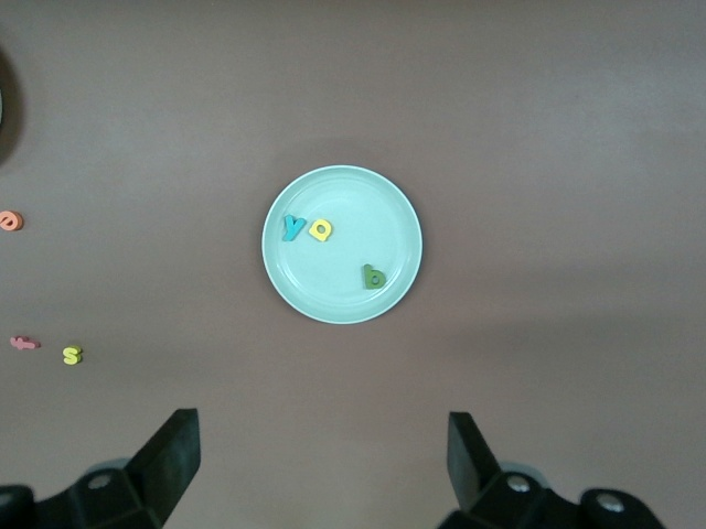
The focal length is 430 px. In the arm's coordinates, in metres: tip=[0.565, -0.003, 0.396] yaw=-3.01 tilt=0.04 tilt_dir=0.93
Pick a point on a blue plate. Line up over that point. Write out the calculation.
Blue plate: at (344, 267)
Going straight down, the gripper lands at: (353, 267)
Error right in the picture ≈ -0.011 m
Error up in the picture ≈ 0.001 m
Picture right, in the arm's axes = (cos(yaw), sin(yaw)) = (cos(-3.01), sin(-3.01)) = (-0.991, -0.131)
Picture up, in the arm's axes = (-sin(yaw), cos(yaw)) = (0.131, -0.991)
Move = error right × picture right + error up × picture up = -0.011 × (-0.991, -0.131) + 0.001 × (0.131, -0.991) = (0.011, 0.000) m
Goal = tip + move = (0.565, -0.003) + (0.011, 0.000) = (0.576, -0.003) m
Length of the move = √(0.011² + 0.000²) = 0.011 m
Lined up already (within 0.02 m)? 0.011 < 0.02, so yes
